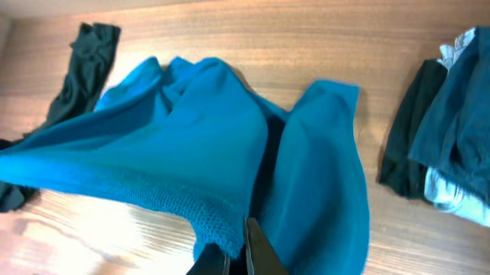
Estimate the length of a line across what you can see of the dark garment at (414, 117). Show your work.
Real span ≈ 24.3 cm
Opposite edges: (400, 195), (425, 61)
Span in the image = √((425 - 400)² + (195 - 61)²) = 136 px
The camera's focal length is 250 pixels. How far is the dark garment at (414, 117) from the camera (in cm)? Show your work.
Depth = focal length · real span / span in the image = 250 · 24.3 / 136 = 44.7 cm
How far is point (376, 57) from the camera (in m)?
0.482
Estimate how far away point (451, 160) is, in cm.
34.1
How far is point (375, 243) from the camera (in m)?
0.416
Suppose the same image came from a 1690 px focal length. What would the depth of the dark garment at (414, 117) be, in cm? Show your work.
Depth = focal length · real span / span in the image = 1690 · 24.3 / 136 = 302.0 cm
